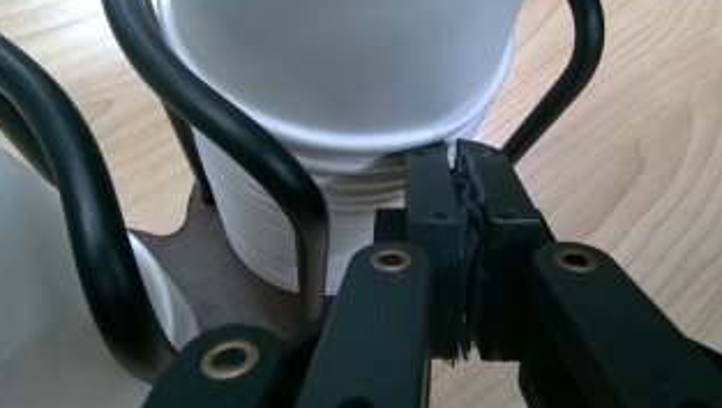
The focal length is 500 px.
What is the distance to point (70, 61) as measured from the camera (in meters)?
0.23

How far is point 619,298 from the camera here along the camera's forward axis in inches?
2.39

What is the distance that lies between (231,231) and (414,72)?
98 mm

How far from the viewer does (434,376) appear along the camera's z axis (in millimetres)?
191

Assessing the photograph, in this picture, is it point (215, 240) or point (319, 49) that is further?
point (215, 240)

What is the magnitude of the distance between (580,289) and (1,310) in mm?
78

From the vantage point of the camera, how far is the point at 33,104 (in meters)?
0.07

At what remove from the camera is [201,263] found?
189 mm

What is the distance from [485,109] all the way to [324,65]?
3.4 centimetres

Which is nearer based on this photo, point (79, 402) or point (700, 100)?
point (79, 402)

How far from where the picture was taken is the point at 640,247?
0.736ft

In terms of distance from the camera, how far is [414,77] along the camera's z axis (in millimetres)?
87

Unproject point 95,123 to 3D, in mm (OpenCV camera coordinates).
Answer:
(-110, -34, 217)

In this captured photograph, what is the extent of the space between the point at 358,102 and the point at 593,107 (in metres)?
0.21

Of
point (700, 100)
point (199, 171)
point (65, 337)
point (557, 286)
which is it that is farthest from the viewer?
point (700, 100)

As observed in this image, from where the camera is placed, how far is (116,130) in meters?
0.22

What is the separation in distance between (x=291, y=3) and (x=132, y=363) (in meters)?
0.05

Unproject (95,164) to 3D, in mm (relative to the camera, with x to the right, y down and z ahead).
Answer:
(-36, -5, 71)

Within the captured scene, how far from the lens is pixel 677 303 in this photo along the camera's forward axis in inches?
8.47

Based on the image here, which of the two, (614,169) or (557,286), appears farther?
(614,169)

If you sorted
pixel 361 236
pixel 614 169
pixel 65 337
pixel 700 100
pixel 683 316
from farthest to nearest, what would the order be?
pixel 700 100
pixel 614 169
pixel 683 316
pixel 361 236
pixel 65 337

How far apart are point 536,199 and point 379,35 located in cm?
17.1

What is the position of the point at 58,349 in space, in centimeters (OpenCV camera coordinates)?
(-4.9, 2.4, 8.7)
